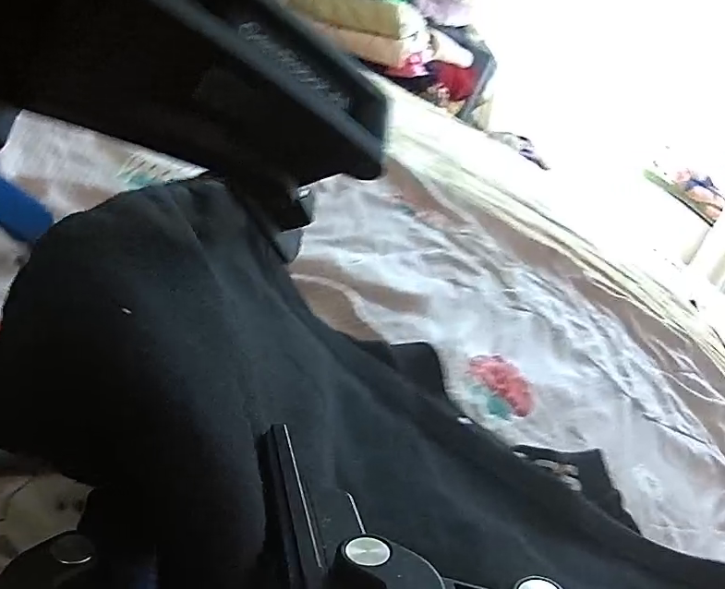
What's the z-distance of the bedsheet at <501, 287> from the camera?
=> 533 millimetres
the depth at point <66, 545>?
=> 70 millimetres
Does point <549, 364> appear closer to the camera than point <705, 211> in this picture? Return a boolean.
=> True
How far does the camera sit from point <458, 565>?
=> 202 millimetres
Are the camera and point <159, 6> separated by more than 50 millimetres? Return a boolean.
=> True
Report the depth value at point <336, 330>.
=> 301 millimetres
